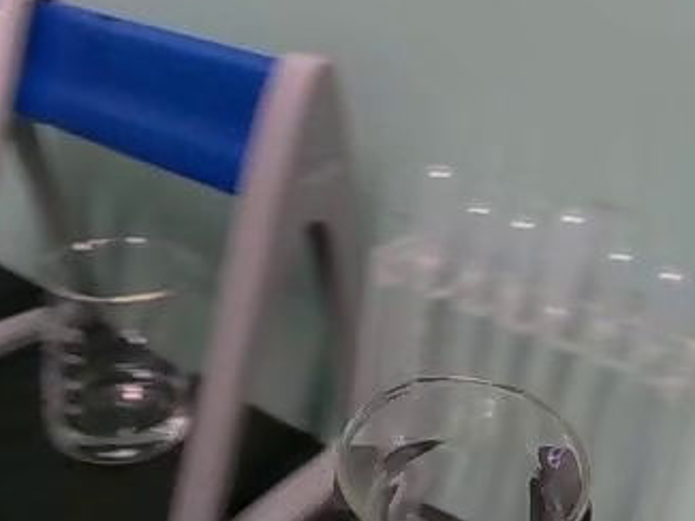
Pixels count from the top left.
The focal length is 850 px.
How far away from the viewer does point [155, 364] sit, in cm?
52.8 cm
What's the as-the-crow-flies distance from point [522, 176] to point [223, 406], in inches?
7.4 in
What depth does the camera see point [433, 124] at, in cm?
45.4 cm
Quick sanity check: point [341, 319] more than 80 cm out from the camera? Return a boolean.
false
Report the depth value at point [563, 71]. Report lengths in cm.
39.7 cm
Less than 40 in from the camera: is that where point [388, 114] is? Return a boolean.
true
